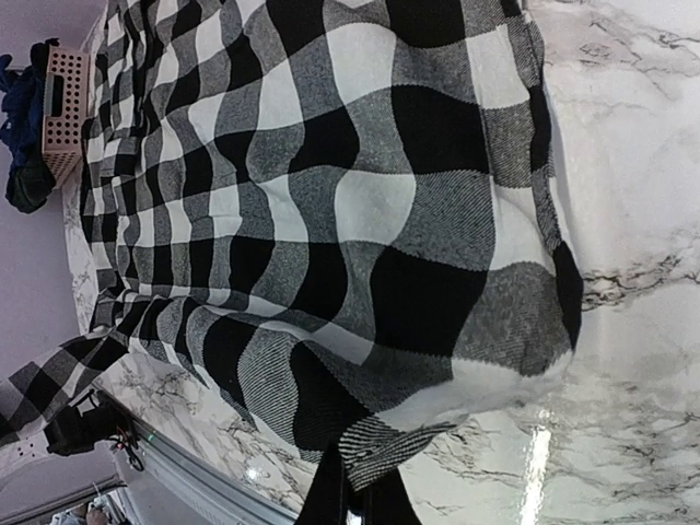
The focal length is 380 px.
- which of the pale perforated plastic basket at (63,105) and the spot at pixel (561,269) does the camera see from farther away
Answer in a sentence.
- That would be the pale perforated plastic basket at (63,105).
- Where along the depth axis is the spot at pixel (178,413), counting from the camera? Tell me briefly.
- 39.8 cm, roughly.
- Along the viewing direction, how far away is the spot at pixel (53,363)? Tell me briefly.
- Somewhere near 27.4 cm.
- What's the depth to the spot at pixel (266,147)? Answer in a sentence.
- I'd estimate 21.8 cm.
- So how much further back is the spot at pixel (217,485) than the spot at pixel (427,165), then? Answer in a sentence.
- It's 22.6 cm farther away.
- In this picture, how far from the camera is the spot at pixel (44,253)? Tell me briefly.
- 66.3 cm from the camera.
